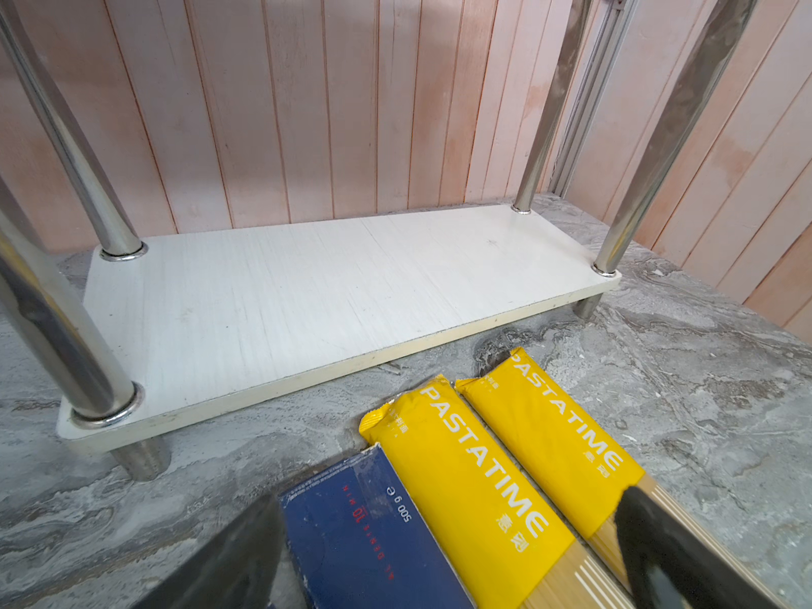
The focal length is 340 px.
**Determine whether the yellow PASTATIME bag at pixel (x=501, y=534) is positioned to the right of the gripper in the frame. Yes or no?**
yes

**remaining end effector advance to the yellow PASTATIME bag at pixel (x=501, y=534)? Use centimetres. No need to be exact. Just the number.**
7

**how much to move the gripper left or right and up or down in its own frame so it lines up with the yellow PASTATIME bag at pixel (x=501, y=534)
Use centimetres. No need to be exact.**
right by 3, down by 13

